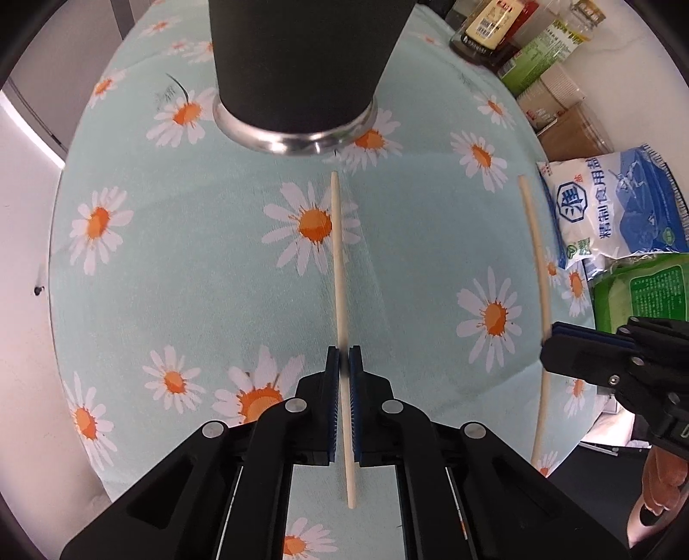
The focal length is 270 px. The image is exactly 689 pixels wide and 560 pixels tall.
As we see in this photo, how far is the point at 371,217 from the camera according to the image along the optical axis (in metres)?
0.152

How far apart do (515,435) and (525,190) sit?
18.1cm

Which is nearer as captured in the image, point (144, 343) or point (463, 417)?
point (144, 343)

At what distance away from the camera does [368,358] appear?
0.140m

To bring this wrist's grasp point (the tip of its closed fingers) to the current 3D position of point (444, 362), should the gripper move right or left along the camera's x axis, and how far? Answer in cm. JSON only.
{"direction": "right", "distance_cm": 6.0}

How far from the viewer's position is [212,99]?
141 mm

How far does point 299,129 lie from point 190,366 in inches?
5.78

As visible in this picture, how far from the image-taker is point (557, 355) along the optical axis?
89mm

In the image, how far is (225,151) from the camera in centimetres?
13.9

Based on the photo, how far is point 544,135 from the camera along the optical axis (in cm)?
20.0

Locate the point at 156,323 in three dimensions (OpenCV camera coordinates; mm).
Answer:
(-103, 19, 117)

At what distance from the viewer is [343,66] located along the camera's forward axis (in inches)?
3.72

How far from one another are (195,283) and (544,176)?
312 mm

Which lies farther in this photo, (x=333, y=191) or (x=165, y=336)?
(x=333, y=191)

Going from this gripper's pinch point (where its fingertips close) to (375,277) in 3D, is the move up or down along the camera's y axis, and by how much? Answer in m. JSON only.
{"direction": "up", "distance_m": 0.041}

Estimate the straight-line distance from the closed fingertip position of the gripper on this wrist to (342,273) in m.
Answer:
0.044

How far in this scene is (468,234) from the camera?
166 millimetres

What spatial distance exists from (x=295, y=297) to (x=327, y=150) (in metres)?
0.094

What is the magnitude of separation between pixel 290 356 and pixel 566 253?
0.256 meters

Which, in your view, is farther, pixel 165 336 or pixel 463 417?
pixel 463 417

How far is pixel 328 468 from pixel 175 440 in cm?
8.9

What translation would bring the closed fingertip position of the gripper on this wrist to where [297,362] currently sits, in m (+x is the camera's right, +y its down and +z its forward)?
(-0.025, 0.003, 0.001)

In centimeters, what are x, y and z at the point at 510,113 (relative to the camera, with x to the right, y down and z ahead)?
(18.5, -19.8, 20.9)

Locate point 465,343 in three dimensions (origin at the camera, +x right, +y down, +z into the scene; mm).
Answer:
(76, 35, 154)

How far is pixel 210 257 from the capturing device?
12.9 centimetres
